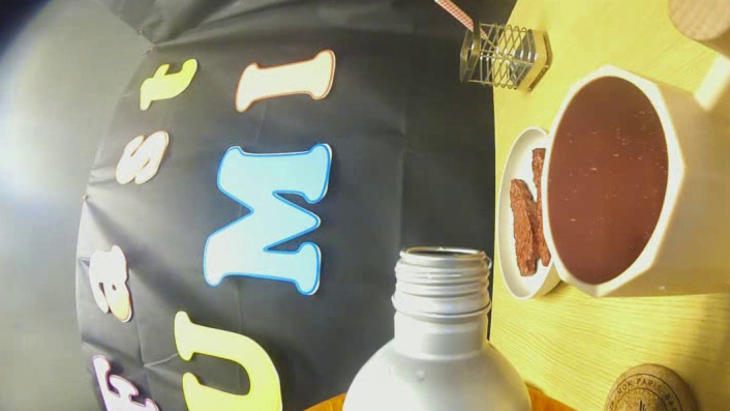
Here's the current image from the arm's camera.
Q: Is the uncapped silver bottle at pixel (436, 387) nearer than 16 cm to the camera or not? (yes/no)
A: Yes.
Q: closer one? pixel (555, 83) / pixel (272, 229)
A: pixel (555, 83)
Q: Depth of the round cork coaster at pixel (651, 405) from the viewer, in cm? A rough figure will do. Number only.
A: 11
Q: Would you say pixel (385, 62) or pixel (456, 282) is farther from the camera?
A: pixel (385, 62)
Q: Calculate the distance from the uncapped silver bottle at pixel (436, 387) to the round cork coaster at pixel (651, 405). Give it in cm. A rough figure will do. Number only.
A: 16
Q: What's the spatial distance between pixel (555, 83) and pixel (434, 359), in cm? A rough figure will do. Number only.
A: 39
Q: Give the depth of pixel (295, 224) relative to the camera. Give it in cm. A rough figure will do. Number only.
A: 68
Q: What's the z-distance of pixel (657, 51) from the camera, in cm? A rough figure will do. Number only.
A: 14
